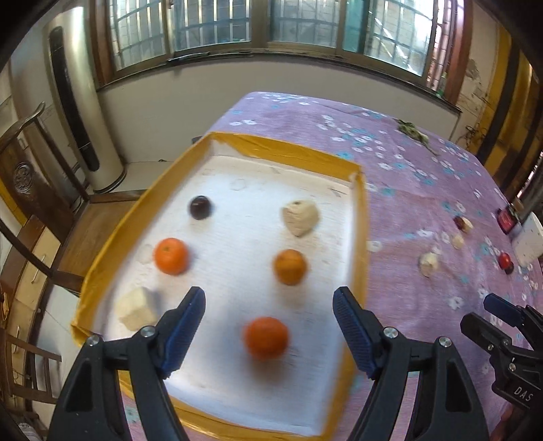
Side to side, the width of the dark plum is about 2.6cm.
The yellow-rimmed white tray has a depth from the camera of 19.6cm.
